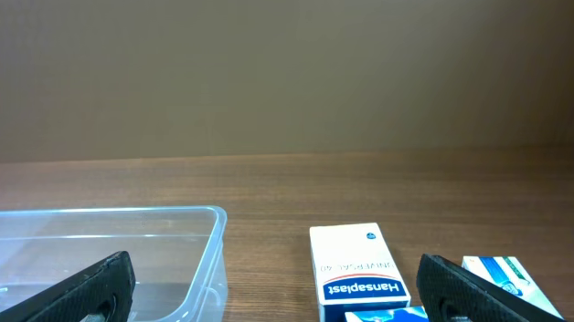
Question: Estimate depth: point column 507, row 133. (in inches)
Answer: 23.7 inches.

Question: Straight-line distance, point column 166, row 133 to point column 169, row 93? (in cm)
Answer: 9.0 centimeters.

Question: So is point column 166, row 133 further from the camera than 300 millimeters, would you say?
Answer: Yes.

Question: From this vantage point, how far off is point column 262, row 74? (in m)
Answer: 0.565 meters.

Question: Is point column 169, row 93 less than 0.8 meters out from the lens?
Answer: Yes.

